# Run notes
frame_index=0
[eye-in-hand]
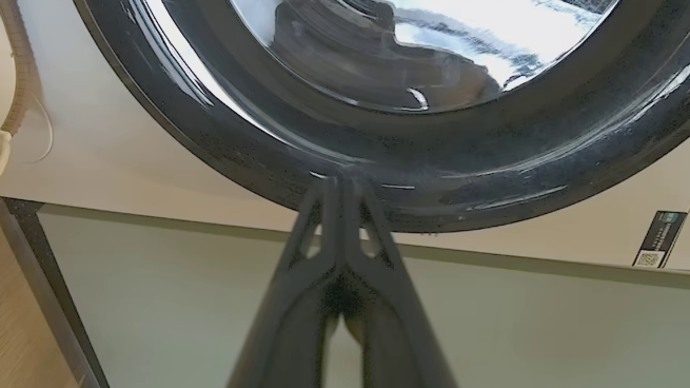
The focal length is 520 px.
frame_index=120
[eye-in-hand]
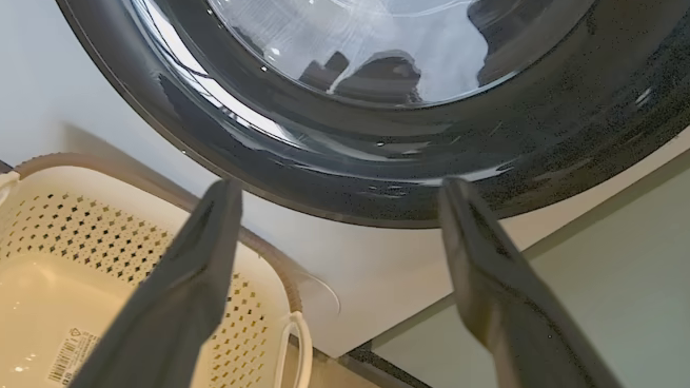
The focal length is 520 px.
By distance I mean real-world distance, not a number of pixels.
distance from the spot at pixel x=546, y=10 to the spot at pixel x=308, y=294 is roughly 39.0 centimetres
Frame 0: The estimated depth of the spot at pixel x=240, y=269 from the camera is 55.9 centimetres.
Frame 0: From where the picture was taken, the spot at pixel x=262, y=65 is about 40.0 centimetres away.
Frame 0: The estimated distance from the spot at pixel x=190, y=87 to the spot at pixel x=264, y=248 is 19.6 centimetres.
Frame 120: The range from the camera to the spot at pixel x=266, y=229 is 53.5 centimetres.
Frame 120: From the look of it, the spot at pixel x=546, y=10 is 35.1 centimetres from the camera.
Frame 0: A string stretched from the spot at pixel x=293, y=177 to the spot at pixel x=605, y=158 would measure 23.9 centimetres.
